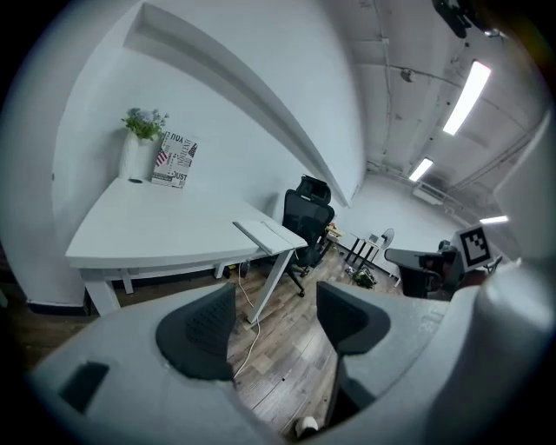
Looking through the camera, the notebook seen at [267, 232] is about 53.8 cm away.
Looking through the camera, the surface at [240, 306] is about 95.4 cm away.
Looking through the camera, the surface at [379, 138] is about 246.1 cm away.
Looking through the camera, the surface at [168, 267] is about 21.1 cm away.
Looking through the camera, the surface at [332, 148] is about 143.7 cm away.
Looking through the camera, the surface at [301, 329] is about 94.3 cm away.
